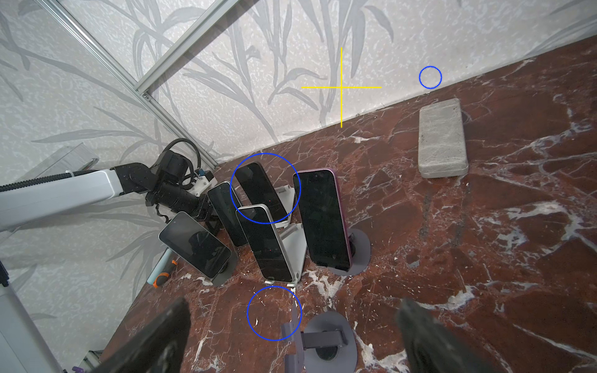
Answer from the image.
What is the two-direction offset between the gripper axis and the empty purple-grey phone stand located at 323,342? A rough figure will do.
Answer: right 0.04 m and down 0.21 m
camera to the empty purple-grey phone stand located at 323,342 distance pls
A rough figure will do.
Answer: 0.28 m
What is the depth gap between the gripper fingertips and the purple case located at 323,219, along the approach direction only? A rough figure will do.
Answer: 0.19 m
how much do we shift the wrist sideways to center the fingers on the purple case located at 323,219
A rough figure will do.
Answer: right 0.04 m
